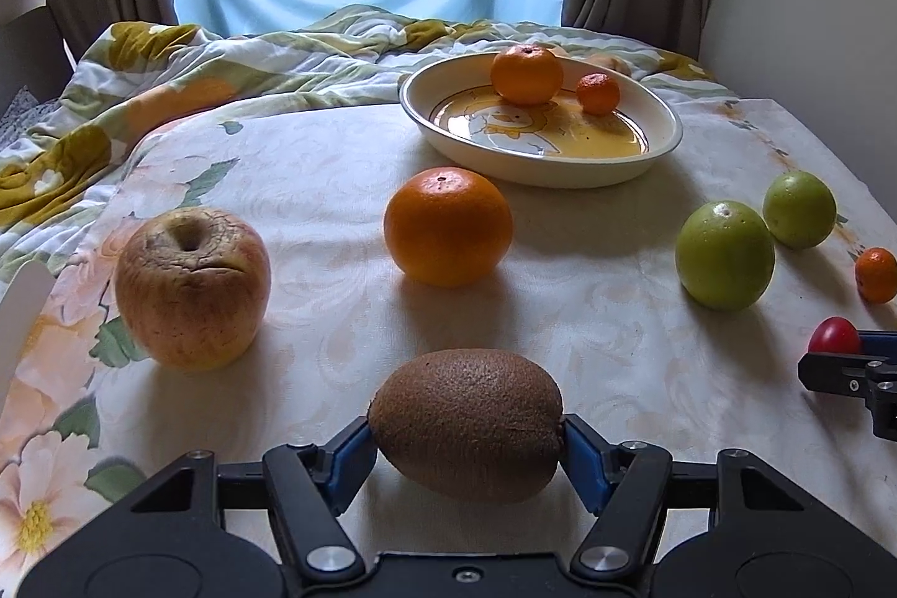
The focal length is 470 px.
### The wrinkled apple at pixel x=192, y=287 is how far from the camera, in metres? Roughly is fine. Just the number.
0.14

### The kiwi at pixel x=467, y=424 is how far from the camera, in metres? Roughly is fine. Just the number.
0.12

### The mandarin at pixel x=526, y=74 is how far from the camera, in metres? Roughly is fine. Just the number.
0.31

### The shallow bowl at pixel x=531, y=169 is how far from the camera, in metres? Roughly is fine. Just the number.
0.24

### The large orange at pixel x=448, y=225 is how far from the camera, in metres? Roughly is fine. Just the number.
0.19

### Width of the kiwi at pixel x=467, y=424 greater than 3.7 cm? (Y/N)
Y

